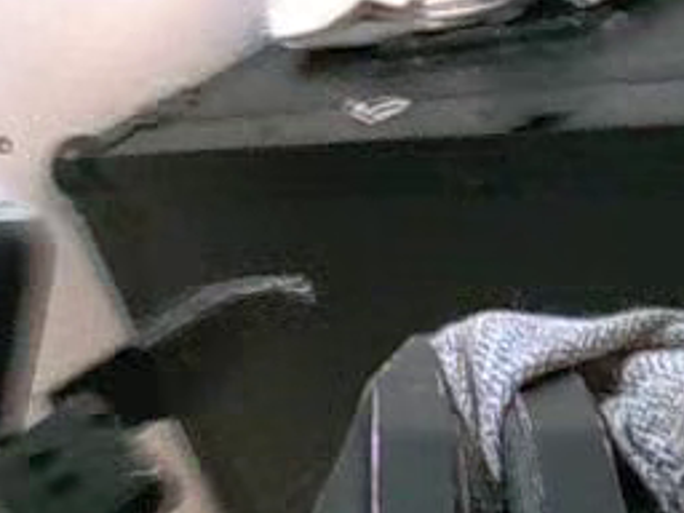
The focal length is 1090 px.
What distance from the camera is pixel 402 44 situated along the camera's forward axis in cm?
53.3

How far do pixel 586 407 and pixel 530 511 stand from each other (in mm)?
12

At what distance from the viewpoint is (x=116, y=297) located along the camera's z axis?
56.3 cm

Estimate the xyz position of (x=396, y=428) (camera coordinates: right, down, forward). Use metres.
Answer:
(0.004, 0.014, 0.087)

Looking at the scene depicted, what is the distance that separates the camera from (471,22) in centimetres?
51.6

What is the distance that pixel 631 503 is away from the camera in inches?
3.04

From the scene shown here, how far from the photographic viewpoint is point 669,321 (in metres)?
0.101

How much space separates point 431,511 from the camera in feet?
0.253

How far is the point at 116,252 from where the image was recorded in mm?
546

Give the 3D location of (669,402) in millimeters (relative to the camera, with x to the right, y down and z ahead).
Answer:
(27, 12, 87)

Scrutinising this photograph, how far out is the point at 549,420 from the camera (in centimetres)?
8.3

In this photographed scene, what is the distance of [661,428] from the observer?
8.5cm

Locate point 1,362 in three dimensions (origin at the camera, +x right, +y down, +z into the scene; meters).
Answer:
(-0.060, 0.019, 0.195)
